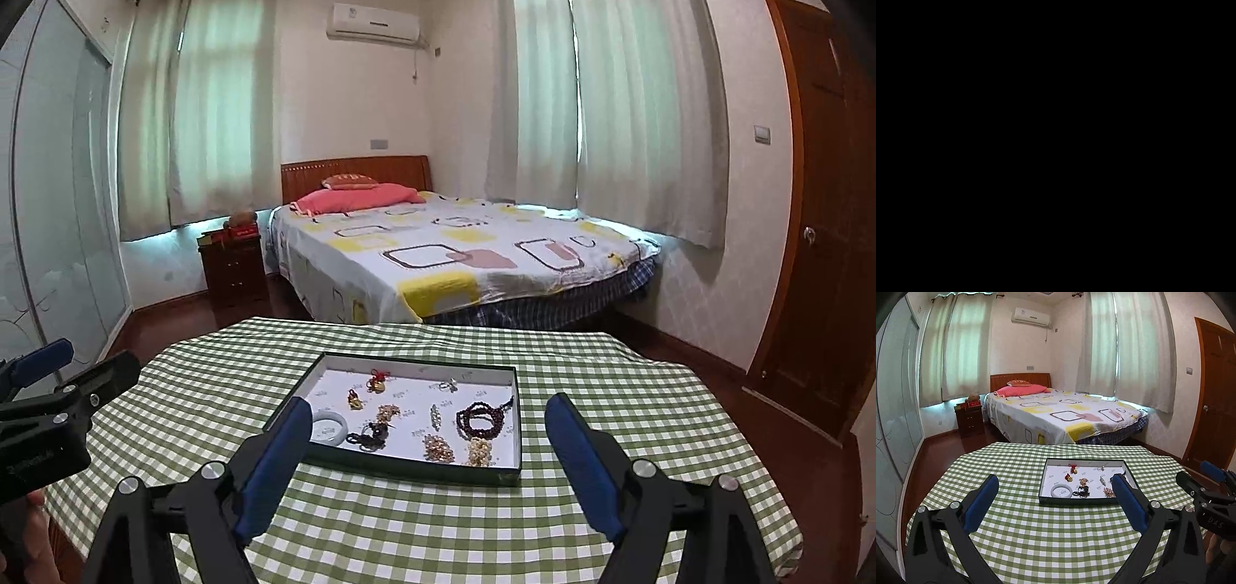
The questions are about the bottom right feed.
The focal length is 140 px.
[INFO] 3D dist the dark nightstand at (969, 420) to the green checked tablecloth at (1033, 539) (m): 2.142
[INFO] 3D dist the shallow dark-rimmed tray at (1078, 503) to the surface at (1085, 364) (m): 2.226
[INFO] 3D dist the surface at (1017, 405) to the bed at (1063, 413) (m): 0.546
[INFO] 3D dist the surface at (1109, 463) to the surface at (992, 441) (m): 1.747
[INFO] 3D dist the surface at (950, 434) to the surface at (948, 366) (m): 1.214
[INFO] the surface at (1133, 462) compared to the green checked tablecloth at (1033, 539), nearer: green checked tablecloth at (1033, 539)
